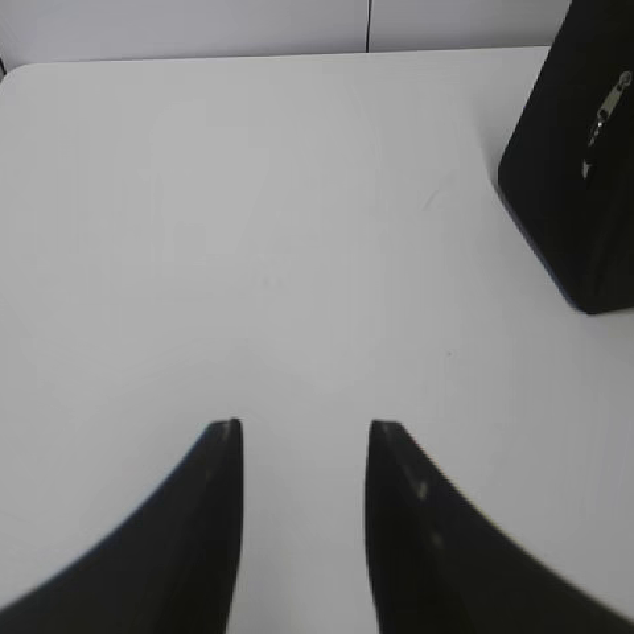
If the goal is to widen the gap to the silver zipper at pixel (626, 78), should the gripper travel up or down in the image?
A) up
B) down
B
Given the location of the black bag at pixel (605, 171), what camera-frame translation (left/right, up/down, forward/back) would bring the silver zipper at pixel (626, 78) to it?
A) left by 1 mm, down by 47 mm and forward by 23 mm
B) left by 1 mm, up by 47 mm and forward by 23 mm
A
